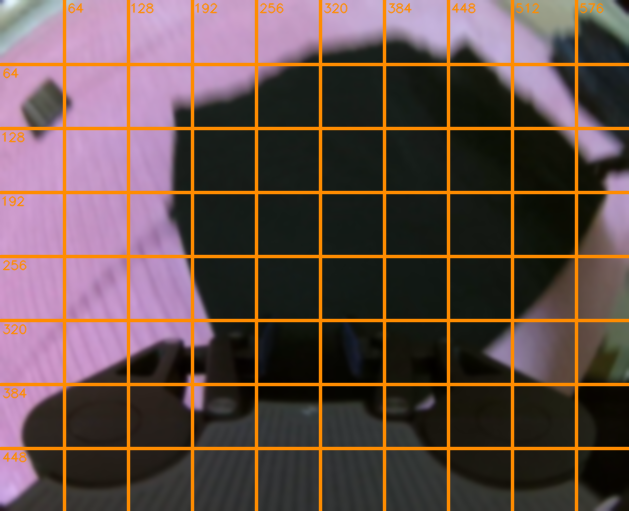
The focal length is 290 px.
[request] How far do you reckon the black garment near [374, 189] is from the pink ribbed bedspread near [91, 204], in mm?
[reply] 274
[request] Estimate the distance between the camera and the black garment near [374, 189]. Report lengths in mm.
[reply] 243
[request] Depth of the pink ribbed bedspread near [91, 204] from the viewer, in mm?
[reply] 229
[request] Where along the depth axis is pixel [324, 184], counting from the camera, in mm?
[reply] 242
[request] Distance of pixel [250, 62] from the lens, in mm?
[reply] 303
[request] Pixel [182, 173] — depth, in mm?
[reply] 241
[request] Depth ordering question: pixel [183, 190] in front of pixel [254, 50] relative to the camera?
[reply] Yep
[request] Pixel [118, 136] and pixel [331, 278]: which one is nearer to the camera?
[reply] pixel [331, 278]
